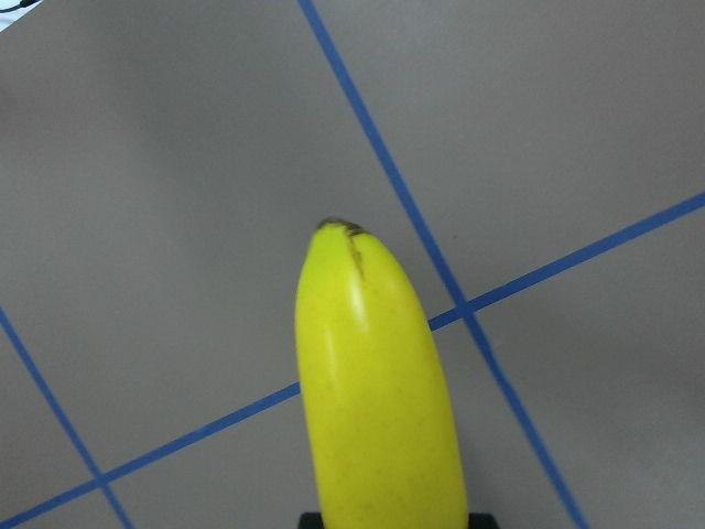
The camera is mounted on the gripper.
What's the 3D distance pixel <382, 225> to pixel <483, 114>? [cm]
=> about 11.6 cm
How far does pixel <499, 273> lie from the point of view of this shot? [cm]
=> about 40.7 cm
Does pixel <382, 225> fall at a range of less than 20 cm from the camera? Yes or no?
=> no
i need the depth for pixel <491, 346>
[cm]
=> about 41.6 cm
